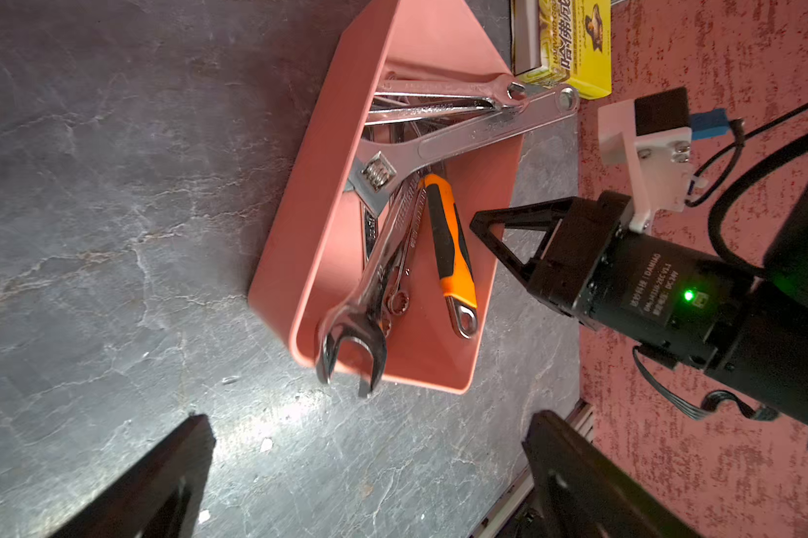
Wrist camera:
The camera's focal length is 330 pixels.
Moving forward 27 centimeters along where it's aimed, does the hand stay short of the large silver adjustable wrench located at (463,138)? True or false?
false
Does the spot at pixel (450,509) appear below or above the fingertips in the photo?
below
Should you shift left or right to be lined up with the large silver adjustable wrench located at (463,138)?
right
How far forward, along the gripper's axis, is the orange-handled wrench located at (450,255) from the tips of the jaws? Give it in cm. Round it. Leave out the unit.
16
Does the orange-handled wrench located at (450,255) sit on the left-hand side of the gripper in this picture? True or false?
false
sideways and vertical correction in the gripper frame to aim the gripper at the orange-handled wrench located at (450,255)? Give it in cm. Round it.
6 right, then 3 down
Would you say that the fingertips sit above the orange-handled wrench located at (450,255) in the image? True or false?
false
